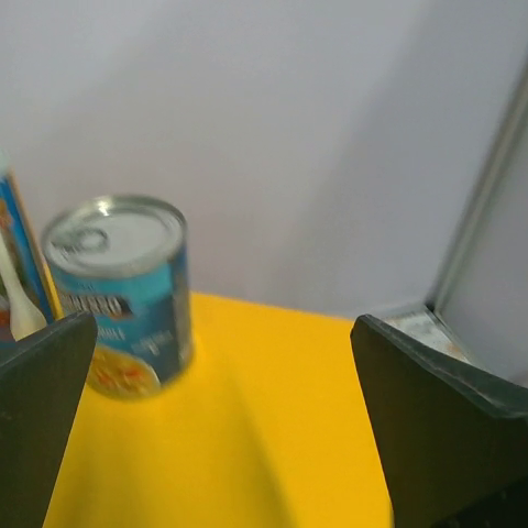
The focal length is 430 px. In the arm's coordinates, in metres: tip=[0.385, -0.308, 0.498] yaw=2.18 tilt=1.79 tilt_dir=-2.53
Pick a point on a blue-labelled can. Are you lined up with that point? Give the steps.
Blue-labelled can: at (114, 252)
Spot straight below the gripper: (210, 508)
Error right in the picture ≈ -0.058 m
Error up in the picture ≈ 0.093 m
Picture right, in the arm's axes = (cos(yaw), sin(yaw)) = (cos(2.18), sin(2.18)) = (-0.572, 0.820)
Picture up, in the arm's axes = (-sin(yaw), cos(yaw)) = (-0.820, -0.572)
Move = error right · picture right + error up · picture up = -0.058 · (-0.572, 0.820) + 0.093 · (-0.820, -0.572) = (-0.043, -0.101) m
Target = tip + move = (0.385, -0.308) + (-0.043, -0.101) = (0.342, -0.409) m
Length of the move = √((-0.043)² + (-0.101)²) = 0.110 m
Lined up (within 0.02 m)? 0.110 ≥ 0.02, so no
